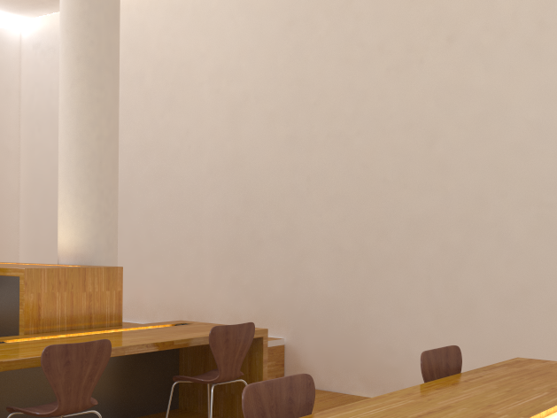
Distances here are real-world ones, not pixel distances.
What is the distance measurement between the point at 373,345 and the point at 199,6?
11.1 feet

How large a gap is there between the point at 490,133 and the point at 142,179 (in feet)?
11.1

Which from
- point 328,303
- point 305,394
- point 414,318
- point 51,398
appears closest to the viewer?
point 305,394

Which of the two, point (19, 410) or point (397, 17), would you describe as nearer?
point (19, 410)

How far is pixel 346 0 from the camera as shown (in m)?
6.19

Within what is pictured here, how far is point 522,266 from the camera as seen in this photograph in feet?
17.4

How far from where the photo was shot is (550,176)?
17.1 ft

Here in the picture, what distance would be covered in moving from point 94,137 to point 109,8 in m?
0.92

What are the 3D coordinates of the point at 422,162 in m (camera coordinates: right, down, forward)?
(1.03, -0.33, 5.75)

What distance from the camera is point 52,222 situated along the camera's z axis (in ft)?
27.1

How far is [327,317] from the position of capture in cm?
616

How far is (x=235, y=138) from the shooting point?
6.79m

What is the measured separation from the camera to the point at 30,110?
856 cm

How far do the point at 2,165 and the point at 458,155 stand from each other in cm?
513

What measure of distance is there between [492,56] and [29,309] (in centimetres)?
346

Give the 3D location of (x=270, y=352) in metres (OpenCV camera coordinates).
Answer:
(-0.06, 1.15, 6.22)

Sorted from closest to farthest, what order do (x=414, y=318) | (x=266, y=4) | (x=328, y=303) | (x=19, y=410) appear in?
(x=19, y=410), (x=414, y=318), (x=328, y=303), (x=266, y=4)

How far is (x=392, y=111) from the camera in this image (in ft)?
19.4

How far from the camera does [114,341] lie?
4.14 m

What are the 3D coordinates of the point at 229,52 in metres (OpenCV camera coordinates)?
(-0.43, -1.35, 6.87)

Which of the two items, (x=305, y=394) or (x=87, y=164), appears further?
(x=87, y=164)

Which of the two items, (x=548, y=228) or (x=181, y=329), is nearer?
(x=181, y=329)

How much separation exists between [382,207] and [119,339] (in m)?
2.47
